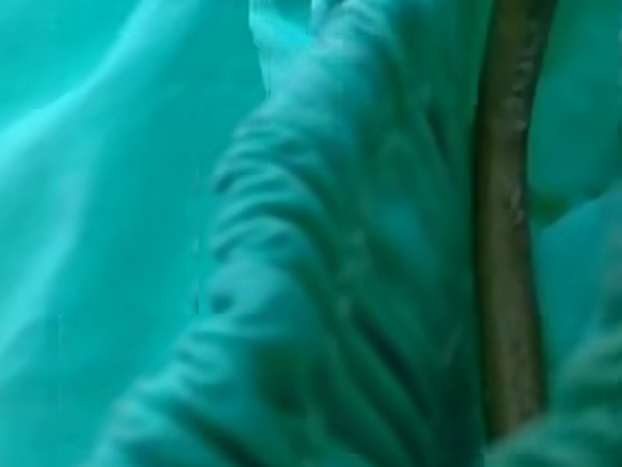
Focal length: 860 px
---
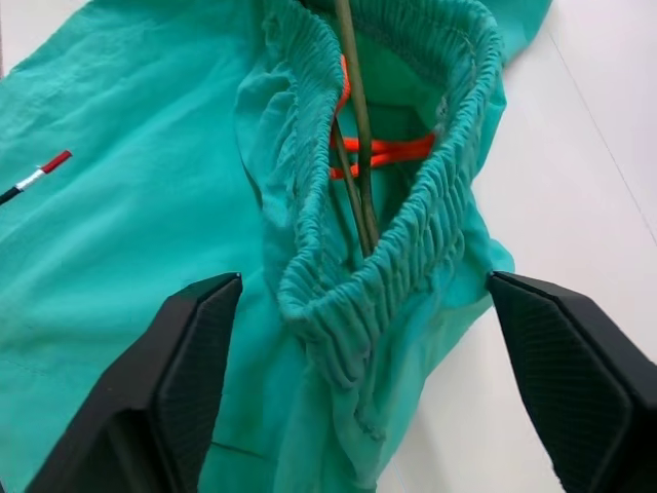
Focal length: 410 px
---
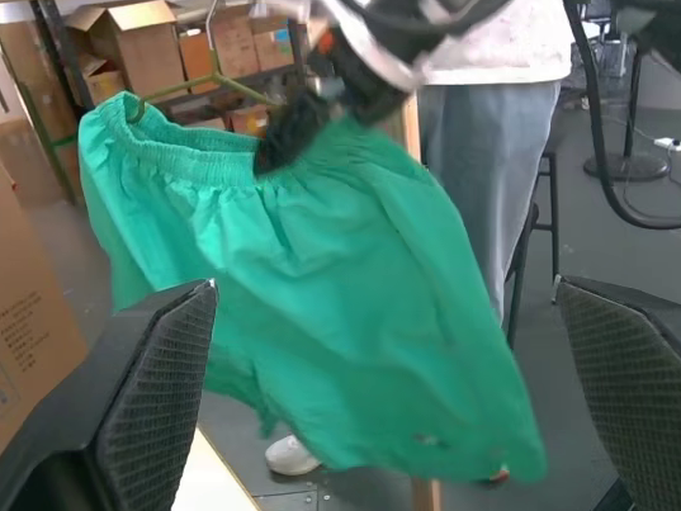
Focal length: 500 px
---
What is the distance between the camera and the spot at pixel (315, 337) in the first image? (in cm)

7.6 centimetres

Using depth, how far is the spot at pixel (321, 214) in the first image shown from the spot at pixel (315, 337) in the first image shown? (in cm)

1.1 centimetres

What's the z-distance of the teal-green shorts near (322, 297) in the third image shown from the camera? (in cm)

41.1 centimetres

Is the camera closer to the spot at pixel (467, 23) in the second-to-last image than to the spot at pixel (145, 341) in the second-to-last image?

nope

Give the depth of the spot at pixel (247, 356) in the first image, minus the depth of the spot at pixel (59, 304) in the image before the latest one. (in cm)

-7.3 centimetres

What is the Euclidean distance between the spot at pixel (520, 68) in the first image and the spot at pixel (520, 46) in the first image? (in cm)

0.2 centimetres

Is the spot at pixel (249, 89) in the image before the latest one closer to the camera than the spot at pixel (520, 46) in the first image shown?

nope

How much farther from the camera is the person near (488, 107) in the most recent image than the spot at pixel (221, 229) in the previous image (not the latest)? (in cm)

73.1 centimetres

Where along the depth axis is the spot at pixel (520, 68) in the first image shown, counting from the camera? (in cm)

9.1 centimetres

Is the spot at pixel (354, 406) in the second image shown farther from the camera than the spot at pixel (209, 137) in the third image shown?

nope

